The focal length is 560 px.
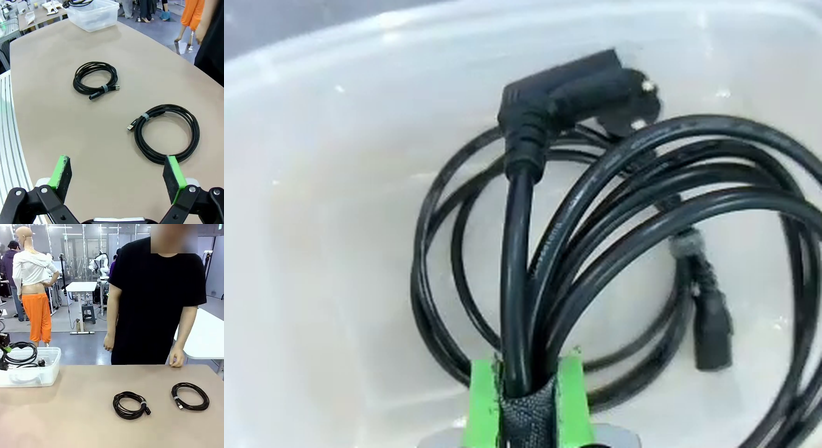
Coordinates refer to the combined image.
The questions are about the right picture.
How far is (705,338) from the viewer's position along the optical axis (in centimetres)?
29.7

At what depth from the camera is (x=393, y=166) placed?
0.989ft

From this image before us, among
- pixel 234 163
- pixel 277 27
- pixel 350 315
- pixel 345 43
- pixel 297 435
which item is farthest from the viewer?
pixel 277 27

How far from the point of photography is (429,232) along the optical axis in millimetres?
283

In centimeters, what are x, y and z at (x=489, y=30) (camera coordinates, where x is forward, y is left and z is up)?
(21.7, 1.4, 7.8)

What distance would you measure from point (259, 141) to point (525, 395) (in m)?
0.187

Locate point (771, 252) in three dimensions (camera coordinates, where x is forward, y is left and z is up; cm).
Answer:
(33.9, -16.0, -1.7)

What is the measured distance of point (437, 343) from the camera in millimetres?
280

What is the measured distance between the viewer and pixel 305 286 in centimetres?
28.9

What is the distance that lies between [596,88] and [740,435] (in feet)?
0.926

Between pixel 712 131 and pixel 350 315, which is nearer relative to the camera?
pixel 712 131

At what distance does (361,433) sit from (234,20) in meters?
1.175

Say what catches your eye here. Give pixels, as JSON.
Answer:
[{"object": "black coiled cable", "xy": [619, 255]}]

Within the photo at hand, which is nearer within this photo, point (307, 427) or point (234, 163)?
point (234, 163)

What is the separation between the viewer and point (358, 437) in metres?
0.289

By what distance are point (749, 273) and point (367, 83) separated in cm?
25.2

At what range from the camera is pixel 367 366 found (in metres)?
0.293

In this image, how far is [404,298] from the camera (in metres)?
0.299
